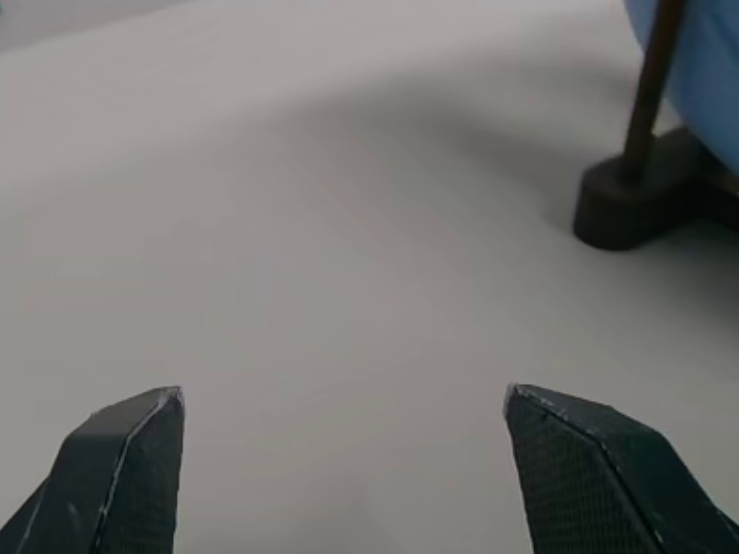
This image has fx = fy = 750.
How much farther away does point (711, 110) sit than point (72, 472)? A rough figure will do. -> 152 millimetres
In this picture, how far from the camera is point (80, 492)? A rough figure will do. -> 66 millimetres
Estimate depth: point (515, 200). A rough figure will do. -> 261 millimetres
